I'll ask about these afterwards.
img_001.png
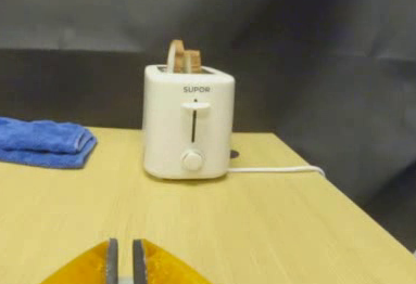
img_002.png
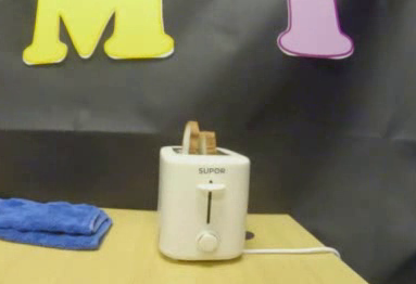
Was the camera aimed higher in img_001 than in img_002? no
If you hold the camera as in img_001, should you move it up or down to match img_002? up
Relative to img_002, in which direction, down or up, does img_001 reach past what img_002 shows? down
